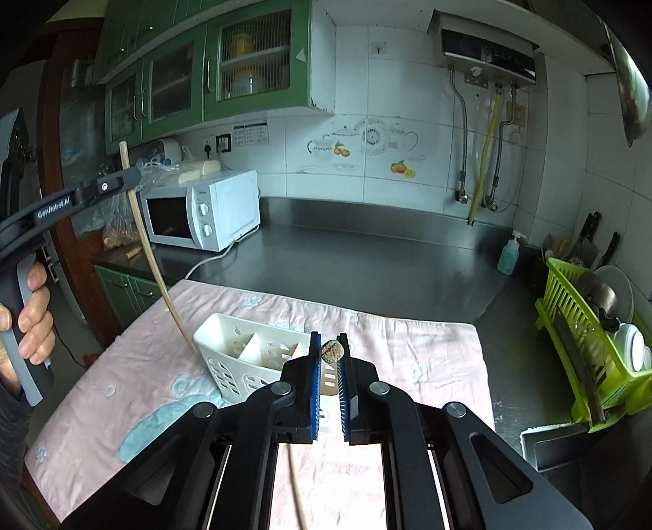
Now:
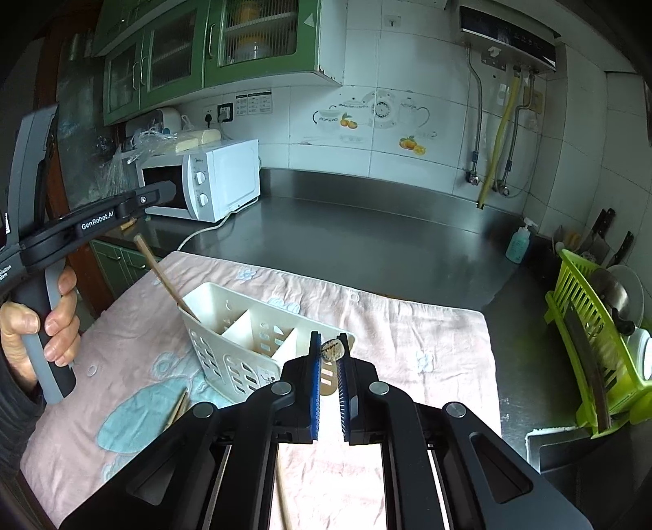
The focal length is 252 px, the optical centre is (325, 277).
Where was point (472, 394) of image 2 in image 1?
[465, 399]
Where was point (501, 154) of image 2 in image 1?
[487, 170]
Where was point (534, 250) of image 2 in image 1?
[525, 261]
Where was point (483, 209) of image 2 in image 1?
[474, 225]
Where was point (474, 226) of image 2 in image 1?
[467, 242]
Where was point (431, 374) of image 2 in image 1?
[426, 383]
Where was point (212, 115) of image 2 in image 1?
[211, 145]
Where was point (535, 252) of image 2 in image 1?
[526, 262]
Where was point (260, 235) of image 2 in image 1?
[263, 262]
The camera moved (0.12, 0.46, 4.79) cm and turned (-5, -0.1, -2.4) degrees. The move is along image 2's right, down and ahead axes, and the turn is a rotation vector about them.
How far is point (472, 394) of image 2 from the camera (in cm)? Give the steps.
In image 1: (465, 399)
Lens distortion: too large to triangulate
Estimated depth: about 31.2 cm
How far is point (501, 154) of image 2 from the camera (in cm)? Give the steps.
In image 1: (487, 170)
Lens distortion: too large to triangulate
Estimated depth: about 65.4 cm
